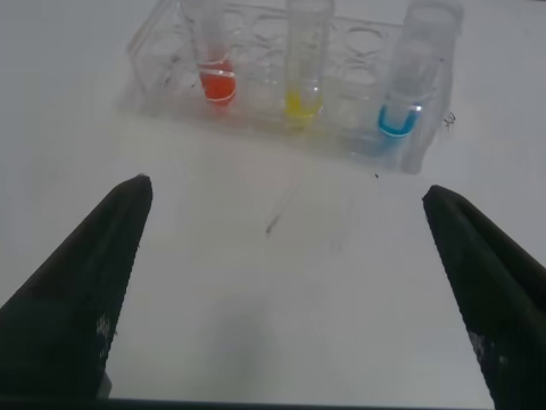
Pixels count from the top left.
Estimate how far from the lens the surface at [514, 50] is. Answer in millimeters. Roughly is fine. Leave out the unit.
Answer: 366
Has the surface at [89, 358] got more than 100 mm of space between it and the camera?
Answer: No.
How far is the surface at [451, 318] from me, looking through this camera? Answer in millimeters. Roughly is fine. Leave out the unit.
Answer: 248
